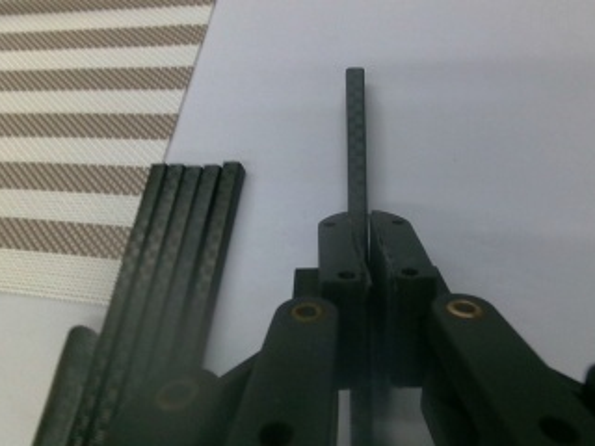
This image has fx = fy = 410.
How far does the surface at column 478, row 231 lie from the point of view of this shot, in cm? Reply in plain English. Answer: The surface at column 478, row 231 has a depth from the camera of 11.2 cm.
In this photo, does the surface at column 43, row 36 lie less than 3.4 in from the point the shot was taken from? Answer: nope
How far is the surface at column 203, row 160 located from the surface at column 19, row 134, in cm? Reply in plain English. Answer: The distance of the surface at column 203, row 160 from the surface at column 19, row 134 is about 8.2 cm.
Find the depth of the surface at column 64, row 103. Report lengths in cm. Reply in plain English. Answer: Along the camera's viewing axis, the surface at column 64, row 103 is 16.8 cm out.
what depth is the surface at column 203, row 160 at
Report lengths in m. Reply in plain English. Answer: From the lens, the surface at column 203, row 160 is about 0.142 m away.
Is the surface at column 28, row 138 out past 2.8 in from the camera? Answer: yep
